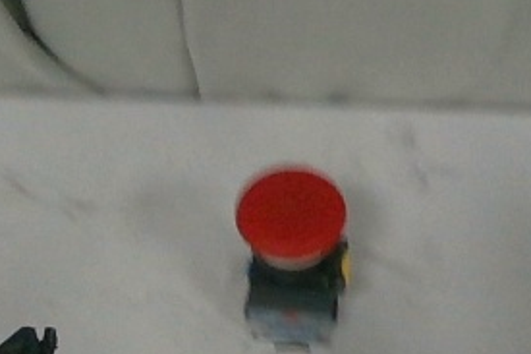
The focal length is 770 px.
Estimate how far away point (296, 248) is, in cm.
25.7
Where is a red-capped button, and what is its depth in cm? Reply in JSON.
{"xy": [290, 211], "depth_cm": 26.5}
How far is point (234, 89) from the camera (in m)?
0.383
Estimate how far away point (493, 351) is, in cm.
30.9
